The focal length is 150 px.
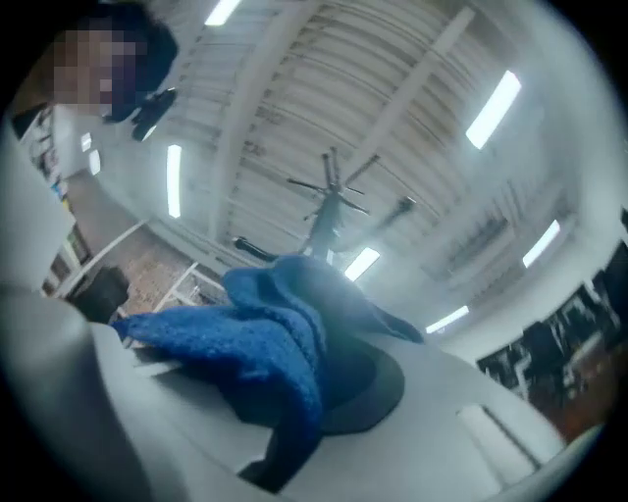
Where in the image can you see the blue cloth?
[264, 343]

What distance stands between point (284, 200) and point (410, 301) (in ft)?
11.612

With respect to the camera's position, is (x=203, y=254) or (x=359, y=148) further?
(x=203, y=254)

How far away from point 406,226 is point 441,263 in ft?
3.998

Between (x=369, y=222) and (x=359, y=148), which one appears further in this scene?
(x=369, y=222)

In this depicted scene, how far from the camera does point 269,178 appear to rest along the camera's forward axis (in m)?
2.081

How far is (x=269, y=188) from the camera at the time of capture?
2173 millimetres

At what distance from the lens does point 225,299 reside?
218.6 cm

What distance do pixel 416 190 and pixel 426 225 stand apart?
0.642m

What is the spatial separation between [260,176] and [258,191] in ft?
0.812

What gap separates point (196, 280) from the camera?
2031 mm

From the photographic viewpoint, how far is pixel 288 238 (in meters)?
2.679

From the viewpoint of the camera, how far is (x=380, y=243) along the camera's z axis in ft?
7.959

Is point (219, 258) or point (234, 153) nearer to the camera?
point (234, 153)

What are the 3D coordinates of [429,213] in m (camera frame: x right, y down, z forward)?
(1.728, -0.525, 1.939)

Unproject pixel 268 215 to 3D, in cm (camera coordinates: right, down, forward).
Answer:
(-84.3, -55.3, 245.3)

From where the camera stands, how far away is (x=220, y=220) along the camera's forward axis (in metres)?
2.364

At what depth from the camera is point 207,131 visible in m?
1.661
